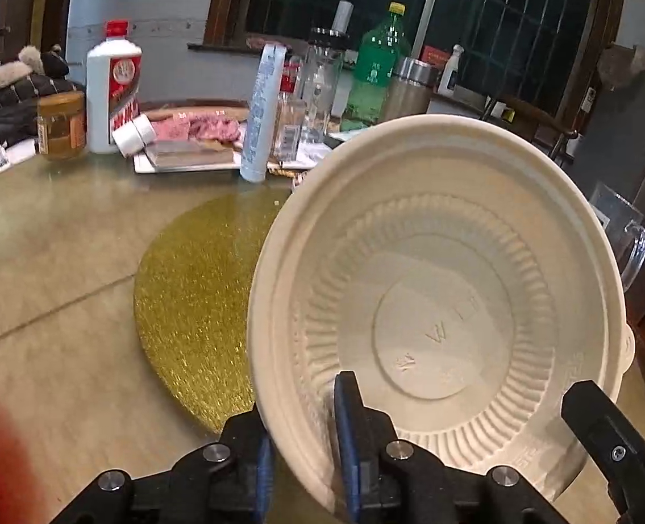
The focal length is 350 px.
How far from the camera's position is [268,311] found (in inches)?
3.47

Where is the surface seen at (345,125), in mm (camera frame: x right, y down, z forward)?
(50, -293, 710)

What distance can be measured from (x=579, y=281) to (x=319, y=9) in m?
1.772

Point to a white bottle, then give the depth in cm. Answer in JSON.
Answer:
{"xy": [114, 86], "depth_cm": 34.9}

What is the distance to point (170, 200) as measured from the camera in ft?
1.225

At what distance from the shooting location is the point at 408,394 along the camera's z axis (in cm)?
13.3

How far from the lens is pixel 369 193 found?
0.394 ft

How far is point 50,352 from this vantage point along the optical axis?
0.606 ft

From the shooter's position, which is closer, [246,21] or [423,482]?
[423,482]

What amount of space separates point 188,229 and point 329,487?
0.271 metres

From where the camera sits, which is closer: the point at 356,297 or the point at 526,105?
the point at 356,297

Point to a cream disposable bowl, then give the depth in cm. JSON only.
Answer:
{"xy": [437, 308], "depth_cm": 14.0}

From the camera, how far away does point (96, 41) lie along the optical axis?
1267 mm

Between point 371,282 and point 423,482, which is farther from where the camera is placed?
point 371,282

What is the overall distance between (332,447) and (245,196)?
0.320 metres

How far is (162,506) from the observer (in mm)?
51

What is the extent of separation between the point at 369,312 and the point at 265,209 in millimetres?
248

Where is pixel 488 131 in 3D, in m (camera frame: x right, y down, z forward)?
(0.059, -0.048, 0.110)

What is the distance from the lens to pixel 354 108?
69.3cm

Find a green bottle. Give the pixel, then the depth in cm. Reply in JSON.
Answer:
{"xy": [377, 69], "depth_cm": 61.6}
